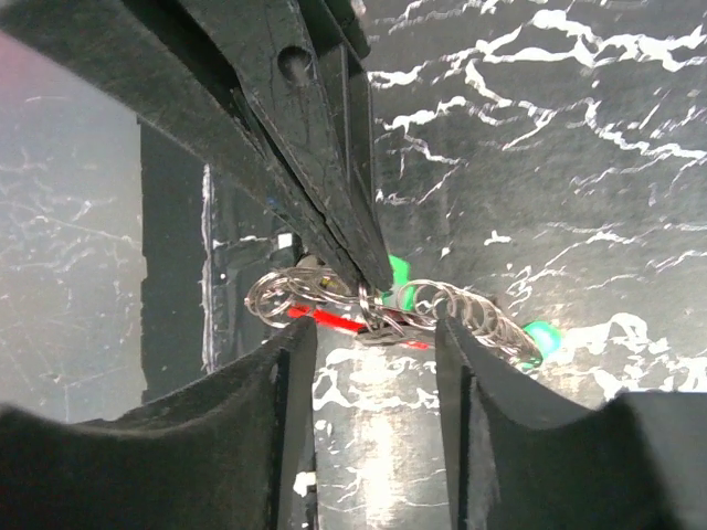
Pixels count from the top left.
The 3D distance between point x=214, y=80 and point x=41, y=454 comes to 96 millimetres.
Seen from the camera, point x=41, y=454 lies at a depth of 45 millimetres.
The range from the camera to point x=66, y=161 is 406 millimetres.
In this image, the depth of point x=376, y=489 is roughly 306 millimetres.
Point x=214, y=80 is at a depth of 119 millimetres.
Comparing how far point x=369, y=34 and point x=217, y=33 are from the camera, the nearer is point x=217, y=33.
